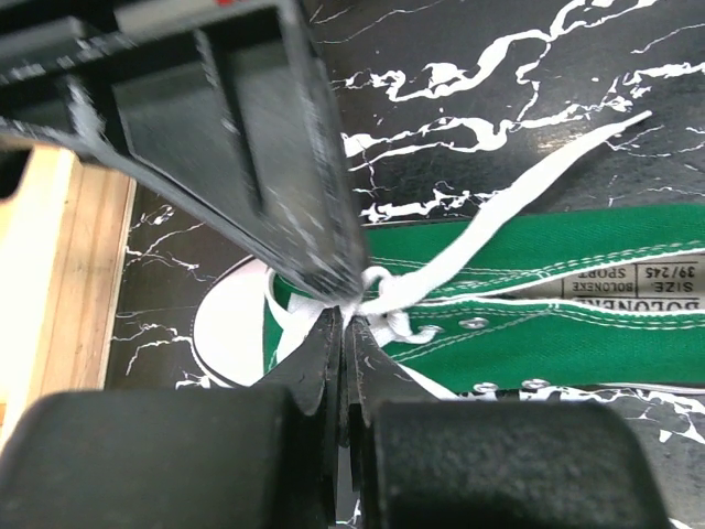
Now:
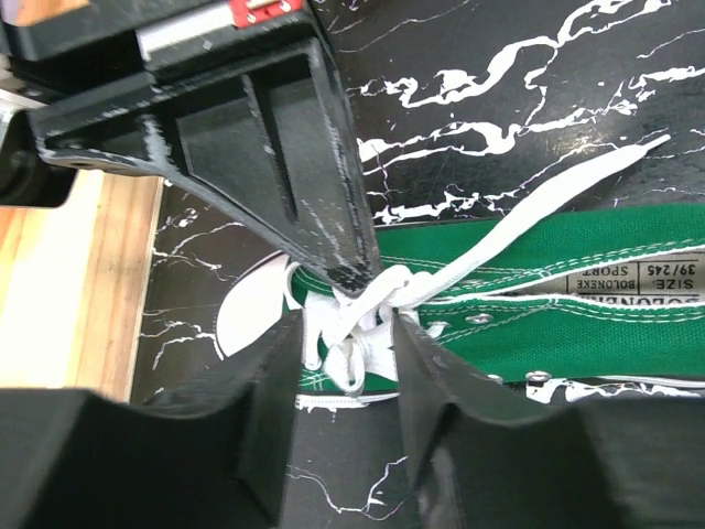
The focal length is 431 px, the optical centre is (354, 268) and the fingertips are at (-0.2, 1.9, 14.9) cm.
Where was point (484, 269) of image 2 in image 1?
[478, 270]
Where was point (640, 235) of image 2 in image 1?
[642, 236]
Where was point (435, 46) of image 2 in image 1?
[424, 38]
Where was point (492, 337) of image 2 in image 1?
[487, 343]
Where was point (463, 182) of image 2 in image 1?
[453, 179]
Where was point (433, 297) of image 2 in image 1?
[424, 297]
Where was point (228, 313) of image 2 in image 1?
[206, 316]
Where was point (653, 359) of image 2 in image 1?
[657, 367]
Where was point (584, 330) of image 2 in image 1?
[585, 336]
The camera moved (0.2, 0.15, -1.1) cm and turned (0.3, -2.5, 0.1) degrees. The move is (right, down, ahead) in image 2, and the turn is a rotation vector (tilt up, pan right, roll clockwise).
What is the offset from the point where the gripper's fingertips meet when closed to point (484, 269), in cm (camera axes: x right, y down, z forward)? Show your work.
Same point in image 1: (478, 270)
Lens distortion: small
Without the rotation = (478, 270) rotated by (-0.3, 2.5, -0.1) degrees = (499, 272)
Disparity in x = 499 − 484 = 15 px
Pixels from centre = 499 − 354 = 145 px
Depth = (focal length × move right − pixels from centre × move ahead) / disparity = (431 × 0.2 − 145 × (-1.1)) / 15 = (86.2 − (-159.5)) / 15 = 245.7 / 15 = 16.4 cm
Right of the camera = (x − centre x) × depth / focal length = (484 − 354) × 16.4 / 431 = 4.9 cm
Down from the camera = (y − centre y) × depth / focal length = (269 − 268) × 16.4 / 431 = 0.0 cm
Offset = (right, down, depth) − fingertips = (4.9, 0.0, 16.4) − (-0.2, 1.9, 14.9) = (5.1, -1.9, 1.5) cm
Is that point where the fingertips would close? no
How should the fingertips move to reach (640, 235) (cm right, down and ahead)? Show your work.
Same point in image 1: (642, 236)
Lens distortion: small
Without the rotation = (642, 236) rotated by (-0.3, 2.5, -0.1) degrees = (670, 237)
Disparity in x = 670 − 640 = 30 px
Pixels from centre = 670 − 354 = 316 px
Depth = (focal length × move right − pixels from centre × move ahead) / disparity = (431 × 0.2 − 316 × (-1.1)) / 30 = (86.2 − (-347.6)) / 30 = 433.8 / 30 = 14.5 cm
Right of the camera ≈ 9.8 cm
Down from the camera ≈ -1.1 cm
Offset = (right, down, depth) − fingertips = (9.8, -1.1, 14.5) − (-0.2, 1.9, 14.9) = (10.0, -3.0, -0.4) cm
Is that point where the fingertips would close? no
